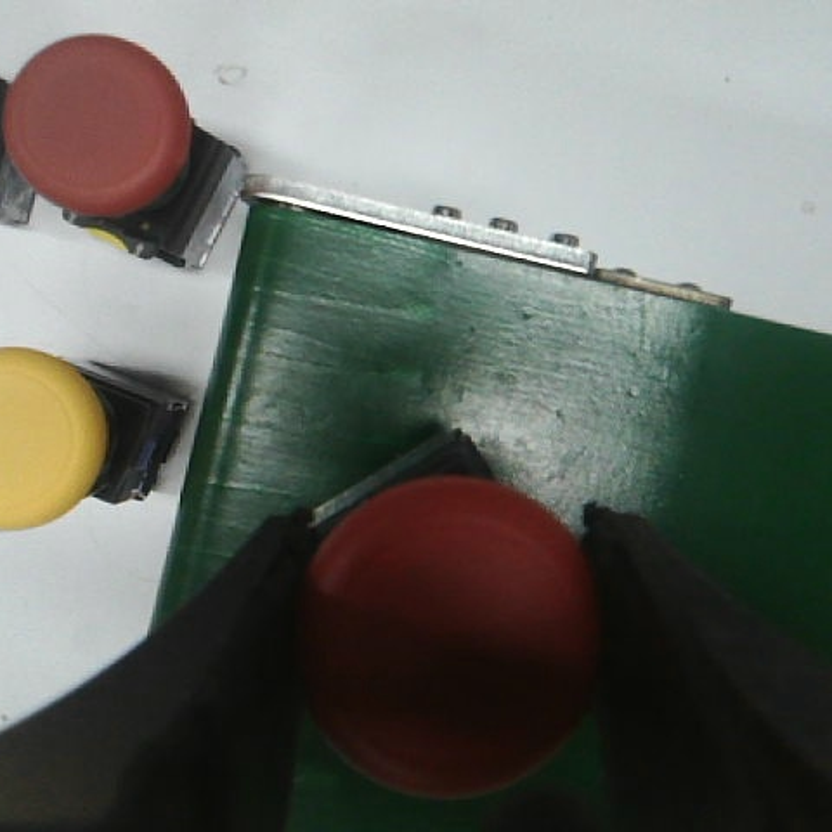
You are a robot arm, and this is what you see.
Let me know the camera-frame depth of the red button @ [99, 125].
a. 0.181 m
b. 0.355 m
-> a
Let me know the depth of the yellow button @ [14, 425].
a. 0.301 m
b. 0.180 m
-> b
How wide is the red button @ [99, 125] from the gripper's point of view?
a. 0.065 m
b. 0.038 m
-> b
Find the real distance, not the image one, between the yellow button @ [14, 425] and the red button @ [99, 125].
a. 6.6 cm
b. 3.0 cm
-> a
